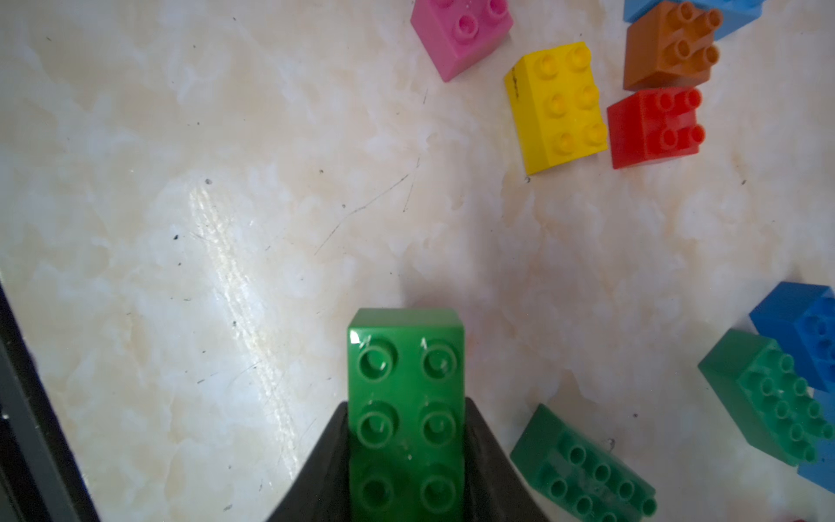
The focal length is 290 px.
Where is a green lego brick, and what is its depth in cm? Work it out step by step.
Location: (404, 345)
Edges: (348, 415), (464, 415)
Apparent span = 464 - 348 = 116 px
True span ~ 3.1 cm
Depth = focal length * true span / apparent span = 290 * 3.1 / 116 = 7.8 cm
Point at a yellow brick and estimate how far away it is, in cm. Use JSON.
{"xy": [552, 91], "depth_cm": 13.4}
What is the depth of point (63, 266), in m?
0.12
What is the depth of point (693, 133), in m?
0.14
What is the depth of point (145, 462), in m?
0.12
